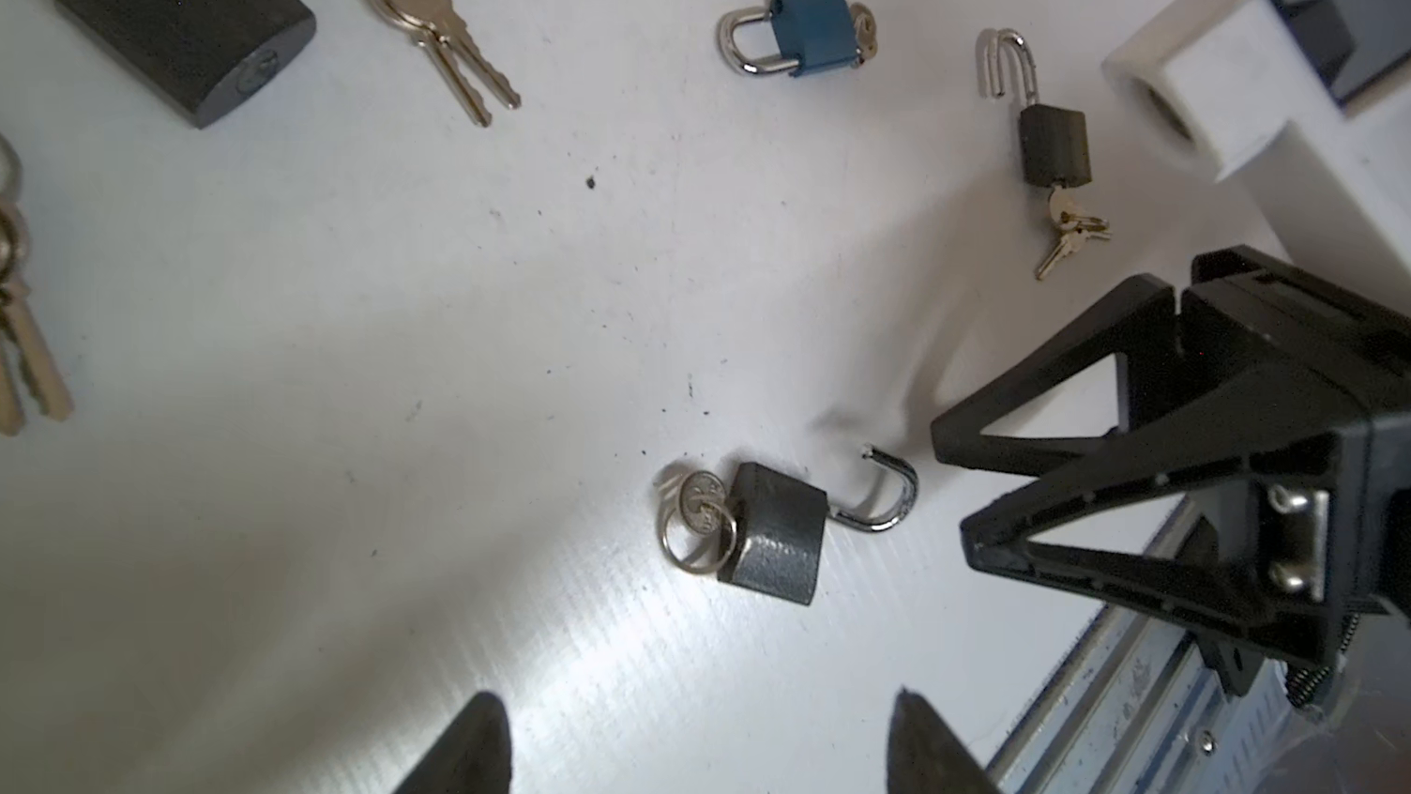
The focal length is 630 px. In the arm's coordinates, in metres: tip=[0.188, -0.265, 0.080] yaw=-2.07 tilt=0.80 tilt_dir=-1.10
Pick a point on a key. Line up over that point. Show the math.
Key: at (696, 498)
Where the gripper would land: (554, 641)
Offset right in the image ≈ 0.037 m
Offset up in the image ≈ 0.032 m
Image right, in the arm's axes = (cos(yaw), sin(yaw)) = (cos(-2.07), sin(-2.07)) = (-0.479, -0.878)
Image up, in the arm's axes = (-sin(yaw), cos(yaw)) = (0.878, -0.479)
Move = offset right * image right + offset up * image up = 0.037 * (-0.479, -0.878) + 0.032 * (0.878, -0.479) = (0.010, -0.048) m
New position = tip + move = (0.188, -0.265) + (0.010, -0.048) = (0.198, -0.313) m
Distance to move = sqrt(0.010^2 + (-0.048)^2) = 0.049 m
Lined up to begin with (within 0.02 m)? 0.049 >= 0.02, so no
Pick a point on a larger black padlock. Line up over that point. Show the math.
Larger black padlock: at (185, 11)
Where the gripper would land: (554, 641)
Offset right in the image ≈ -0.082 m
Offset up in the image ≈ 0.119 m
Image right, in the arm's axes = (cos(yaw), sin(yaw)) = (cos(-2.07), sin(-2.07)) = (-0.479, -0.878)
Image up, in the arm's axes = (-sin(yaw), cos(yaw)) = (0.878, -0.479)
Move = offset right * image right + offset up * image up = -0.082 * (-0.479, -0.878) + 0.119 * (0.878, -0.479) = (0.144, 0.015) m
New position = tip + move = (0.188, -0.265) + (0.144, 0.015) = (0.332, -0.250) m
Distance to move = sqrt(0.144^2 + 0.015^2) = 0.145 m
Lined up to begin with (within 0.02 m)? 0.145 >= 0.02, so no
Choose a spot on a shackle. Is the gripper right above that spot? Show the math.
Shackle: at (881, 494)
Where the gripper would land: (554, 641)
Offset right in the image ≈ 0.108 m
Offset up in the image ≈ 0.033 m
Image right, in the arm's axes = (cos(yaw), sin(yaw)) = (cos(-2.07), sin(-2.07)) = (-0.479, -0.878)
Image up, in the arm's axes = (-sin(yaw), cos(yaw)) = (0.878, -0.479)
Move = offset right * image right + offset up * image up = 0.108 * (-0.479, -0.878) + 0.033 * (0.878, -0.479) = (-0.023, -0.111) m
New position = tip + move = (0.188, -0.265) + (-0.023, -0.111) = (0.165, -0.376) m
Distance to move = sqrt((-0.023)^2 + (-0.111)^2) = 0.113 m
Lined up (within 0.02 m)? 0.113 >= 0.02, so no
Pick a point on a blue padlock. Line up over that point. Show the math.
Blue padlock: at (813, 27)
Where the gripper would land: (554, 641)
Offset right in the image ≈ 0.070 m
Offset up in the image ≈ 0.169 m
Image right, in the arm's axes = (cos(yaw), sin(yaw)) = (cos(-2.07), sin(-2.07)) = (-0.479, -0.878)
Image up, in the arm's axes = (-sin(yaw), cos(yaw)) = (0.878, -0.479)
Move = offset right * image right + offset up * image up = 0.070 * (-0.479, -0.878) + 0.169 * (0.878, -0.479) = (0.115, -0.142) m
New position = tip + move = (0.188, -0.265) + (0.115, -0.142) = (0.303, -0.407) m
Distance to move = sqrt(0.115^2 + (-0.142)^2) = 0.183 m
Lined up to begin with (within 0.02 m)? 0.183 >= 0.02, so no
